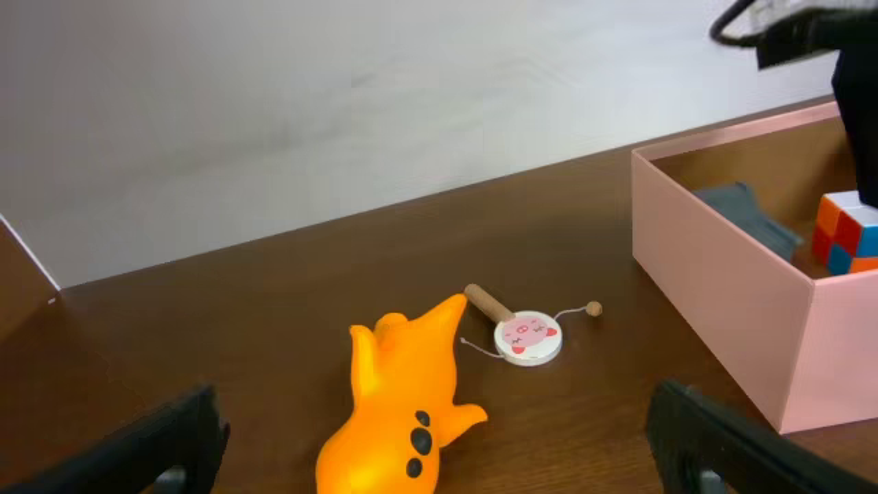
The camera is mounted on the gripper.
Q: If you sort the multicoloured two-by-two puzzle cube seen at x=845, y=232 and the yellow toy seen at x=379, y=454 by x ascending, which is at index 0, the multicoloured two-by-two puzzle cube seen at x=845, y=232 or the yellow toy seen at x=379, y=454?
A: the yellow toy
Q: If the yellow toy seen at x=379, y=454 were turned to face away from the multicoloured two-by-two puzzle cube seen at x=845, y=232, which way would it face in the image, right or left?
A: left
